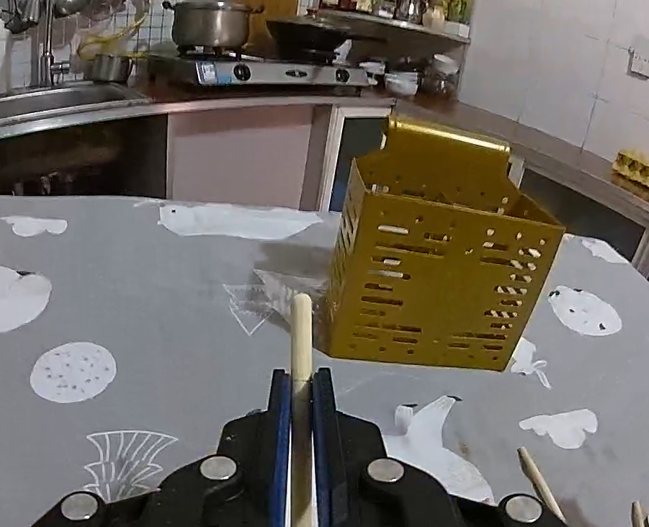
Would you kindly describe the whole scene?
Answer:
A gripper holds a pale wooden stick above a table with a grey patterned covering, where a gold-yellow slotted holder stands. Behind it is a kitchen counter with a sink, a stove and some cookware.
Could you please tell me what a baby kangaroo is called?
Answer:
A joey.
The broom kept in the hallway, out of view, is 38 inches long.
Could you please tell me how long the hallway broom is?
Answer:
38 inches.
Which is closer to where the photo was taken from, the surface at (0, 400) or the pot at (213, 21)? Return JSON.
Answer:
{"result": "surface at (0, 400)"}
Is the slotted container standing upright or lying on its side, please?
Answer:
Standing upright.
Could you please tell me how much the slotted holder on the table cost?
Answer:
I can't tell its price from the photo.
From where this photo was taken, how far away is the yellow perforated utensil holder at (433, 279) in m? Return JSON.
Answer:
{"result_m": 0.296}
